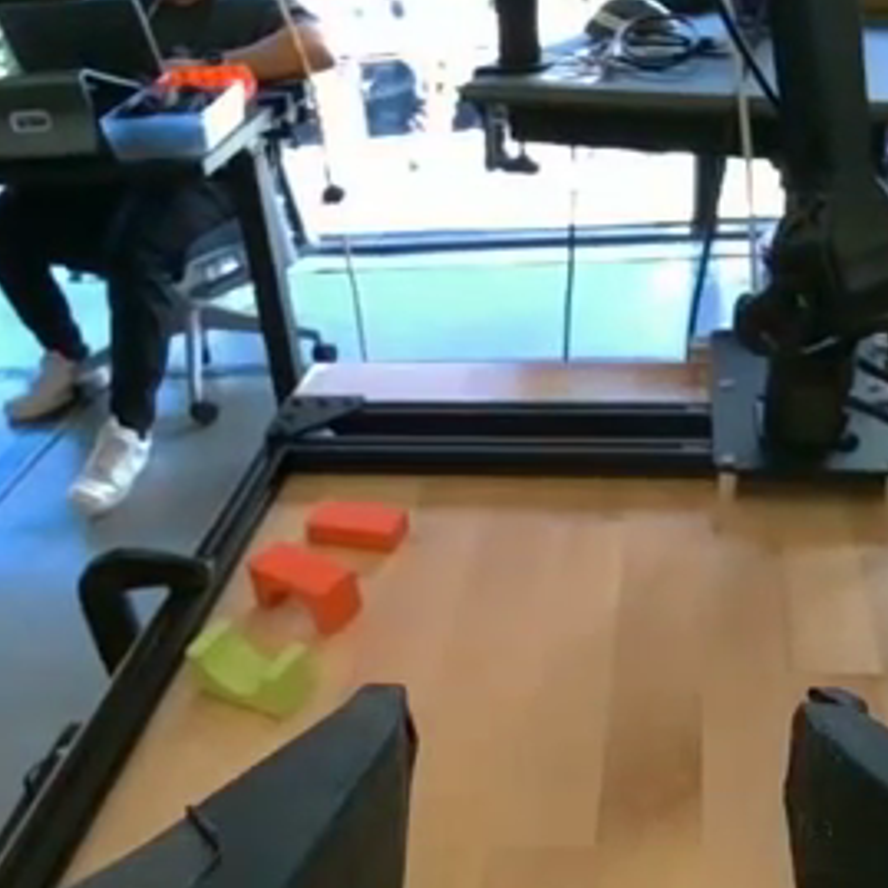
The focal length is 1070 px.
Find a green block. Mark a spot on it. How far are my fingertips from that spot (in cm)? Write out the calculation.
Where the fingertips would meet: at (597, 740), depth ≈ 11.0 cm
Green block: at (265, 684), depth ≈ 56.5 cm
Forward = object depth - fingertip depth = 56.5 - 11.0 = 45.5 cm
Right of the fingertips ≈ -13.3 cm
Down from the fingertips ≈ 5.0 cm
Straight-line distance = √(forward² + right² + down²) = √(45.5² + (-13.3)² + 5.0²) = 47.7 cm
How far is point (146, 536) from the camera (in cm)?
225.9
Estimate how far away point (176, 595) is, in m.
0.63
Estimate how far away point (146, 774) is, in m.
0.54
